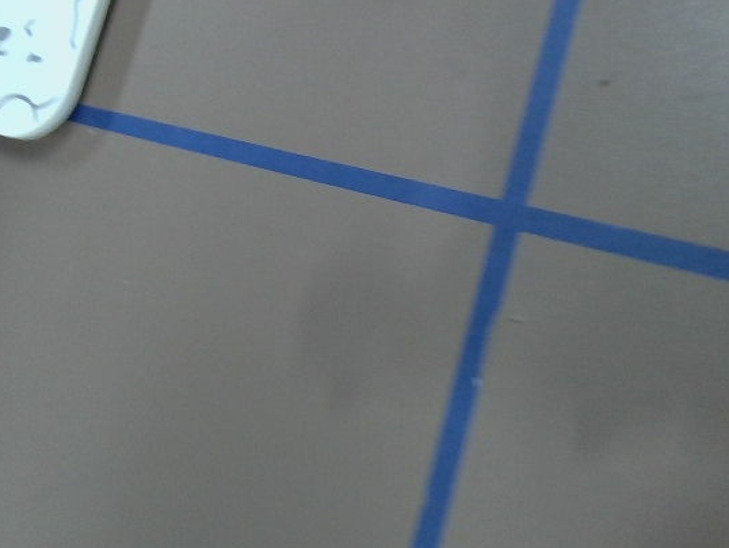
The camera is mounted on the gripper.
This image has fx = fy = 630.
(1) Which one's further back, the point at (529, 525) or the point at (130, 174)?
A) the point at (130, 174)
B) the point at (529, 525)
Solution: A) the point at (130, 174)
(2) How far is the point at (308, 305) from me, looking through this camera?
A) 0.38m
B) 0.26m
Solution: B) 0.26m
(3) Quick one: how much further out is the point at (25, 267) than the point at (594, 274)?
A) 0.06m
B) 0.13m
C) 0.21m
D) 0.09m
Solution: D) 0.09m
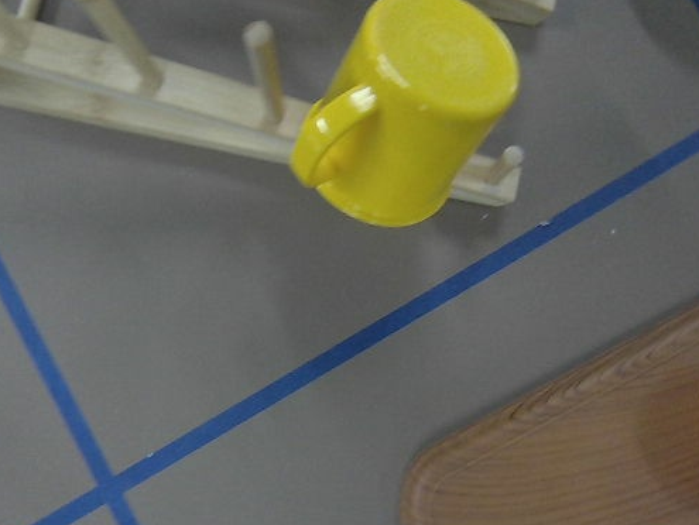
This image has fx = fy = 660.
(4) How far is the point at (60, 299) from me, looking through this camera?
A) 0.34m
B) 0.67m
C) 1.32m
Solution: A) 0.34m
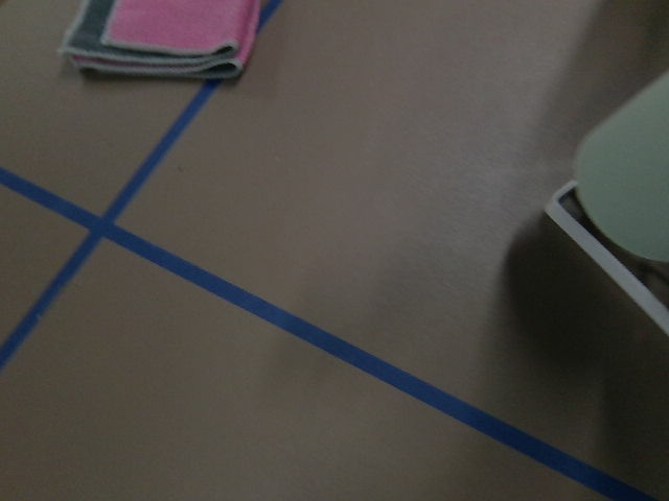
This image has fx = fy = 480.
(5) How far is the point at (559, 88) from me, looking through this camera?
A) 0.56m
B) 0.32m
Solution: B) 0.32m
